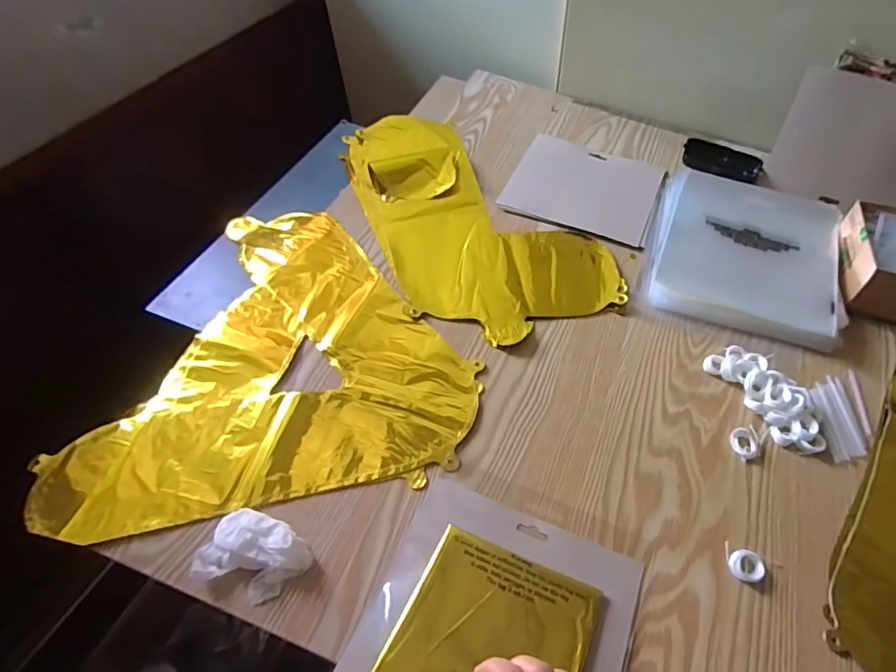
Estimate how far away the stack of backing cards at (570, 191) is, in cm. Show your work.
Opposite edges: (514, 169), (653, 209)
True size ≈ 19.4 cm
Size in pixels = √((653 − 514)² + (209 − 169)²) = 145 px
Focal length ≈ 520 px
Depth = focal length × true size / size in pixels = 520 × 19.4 / 145 = 69.6 cm
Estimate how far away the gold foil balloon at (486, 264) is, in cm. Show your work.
Opposite edges: (354, 133), (592, 315)
True size ≈ 37.8 cm
Size in pixels = √((592 − 354)² + (315 − 133)²) = 300 px
Depth = focal length × true size / size in pixels = 520 × 37.8 / 300 = 65.5 cm
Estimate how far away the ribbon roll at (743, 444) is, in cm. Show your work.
Opposite edges: (746, 427), (746, 461)
True size ≈ 3.3 cm
Size in pixels = 461 − 427 = 34 px
Depth = focal length × true size / size in pixels = 520 × 3.3 / 34 = 50.5 cm
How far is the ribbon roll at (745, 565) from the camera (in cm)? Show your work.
Opposite edges: (725, 558), (766, 574)
True size ≈ 3.7 cm
Size in pixels = √((766 − 725)² + (574 − 558)²) = 44 px
Depth = focal length × true size / size in pixels = 520 × 3.7 / 44 = 43.7 cm
